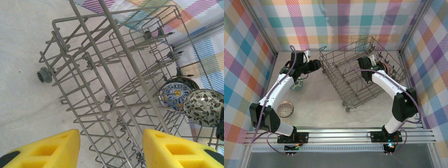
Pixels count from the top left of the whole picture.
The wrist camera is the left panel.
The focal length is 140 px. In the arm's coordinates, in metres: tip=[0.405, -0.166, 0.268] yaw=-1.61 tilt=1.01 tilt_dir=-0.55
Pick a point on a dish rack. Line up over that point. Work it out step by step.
Dish rack: pixel (105, 80)
Where the gripper would land: (35, 138)
Gap right in the image ≈ 0.163 m
Gap up in the image ≈ 0.164 m
Image right, in the arm's axes = (cos(yaw), sin(yaw)) = (cos(-1.61), sin(-1.61)) = (-0.039, -0.999)
Image up, in the arm's axes = (-sin(yaw), cos(yaw)) = (0.999, -0.039)
Move = gap right × image right + gap up × image up = 0.163 × (-0.039, -0.999) + 0.164 × (0.999, -0.039) = (0.157, -0.169) m
Goal = tip + move = (0.405, -0.166) + (0.157, -0.169) = (0.562, -0.335) m
Distance to move = √(0.157² + (-0.169)²) = 0.231 m
Lined up before the move (within 0.02 m)? 0.231 ≥ 0.02, so no
